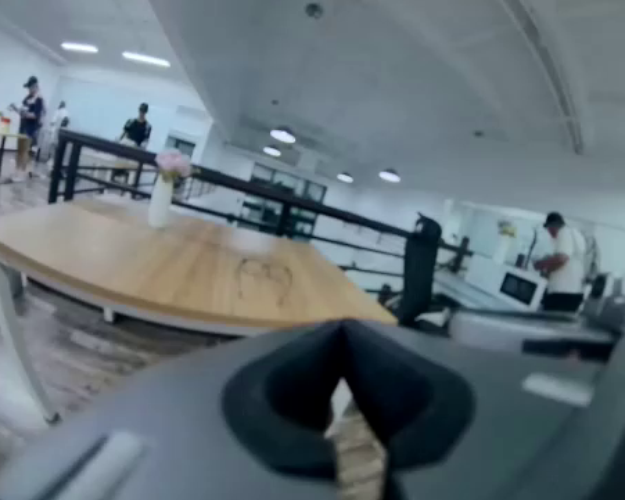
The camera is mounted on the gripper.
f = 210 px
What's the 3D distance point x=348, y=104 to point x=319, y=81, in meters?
0.841 meters
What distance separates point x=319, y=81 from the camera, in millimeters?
3236 millimeters
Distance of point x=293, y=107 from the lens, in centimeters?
432.3 centimeters
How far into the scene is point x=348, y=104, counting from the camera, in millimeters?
3733 millimeters
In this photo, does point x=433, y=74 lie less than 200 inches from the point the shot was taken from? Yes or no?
Yes
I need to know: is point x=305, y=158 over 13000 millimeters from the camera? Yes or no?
No
